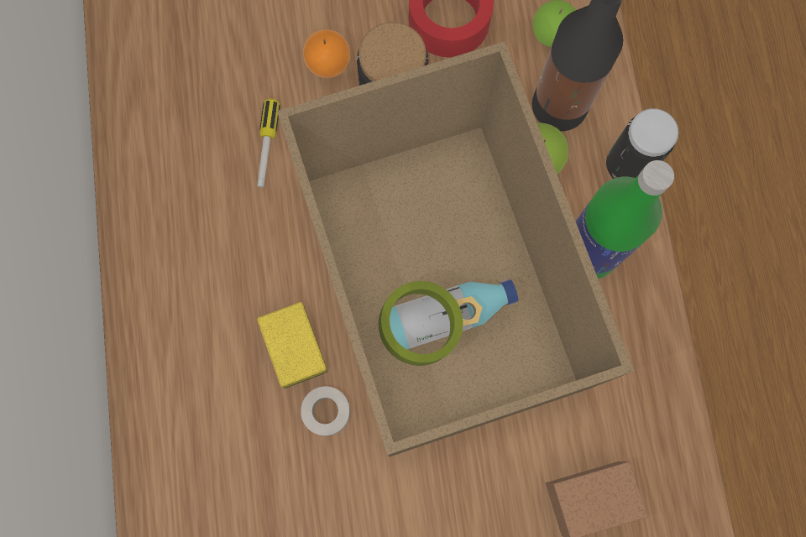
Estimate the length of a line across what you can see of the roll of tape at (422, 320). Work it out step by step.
Actual size ≈ 9.9 cm
Opposite edges: (390, 353), (449, 294)
Size in pixels = √((449 - 390)² + (353 - 294)²) = 83 px
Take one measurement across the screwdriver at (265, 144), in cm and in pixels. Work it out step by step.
Actual size ≈ 11.9 cm
Opposite edges: (260, 186), (272, 99)
Size in pixels = √((272 - 260)² + (186 - 99)²) = 88 px
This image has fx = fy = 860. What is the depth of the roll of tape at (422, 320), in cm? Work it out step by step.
Depth = focal length · actual size / size in pixels = 860 · 9.9 / 83 = 102.6 cm
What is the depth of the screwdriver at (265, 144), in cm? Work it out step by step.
Depth = focal length · actual size / size in pixels = 860 · 11.9 / 88 = 116.3 cm
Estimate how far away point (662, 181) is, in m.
0.82
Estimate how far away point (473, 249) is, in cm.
111.1
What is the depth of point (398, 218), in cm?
112.0
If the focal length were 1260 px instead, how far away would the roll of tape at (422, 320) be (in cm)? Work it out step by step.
Depth = focal length · actual size / size in pixels = 1260 · 9.9 / 83 = 150.3 cm
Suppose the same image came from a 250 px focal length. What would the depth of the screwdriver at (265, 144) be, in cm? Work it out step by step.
Depth = focal length · actual size / size in pixels = 250 · 11.9 / 88 = 33.8 cm
